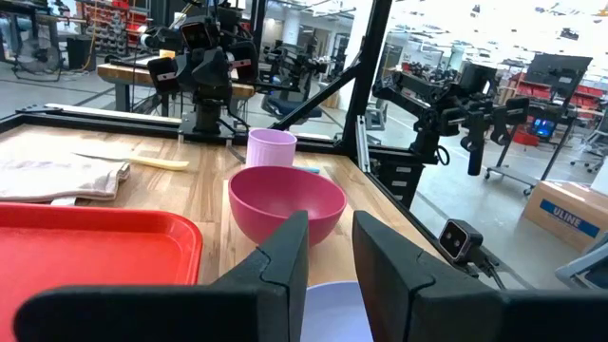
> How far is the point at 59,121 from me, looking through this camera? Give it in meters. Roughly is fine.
0.66 m.
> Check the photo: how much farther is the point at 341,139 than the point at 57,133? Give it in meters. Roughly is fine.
0.20 m.
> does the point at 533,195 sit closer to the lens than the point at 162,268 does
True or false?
False.
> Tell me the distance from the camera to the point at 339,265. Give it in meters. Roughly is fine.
0.39 m.
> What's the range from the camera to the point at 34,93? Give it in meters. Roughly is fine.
3.58 m.
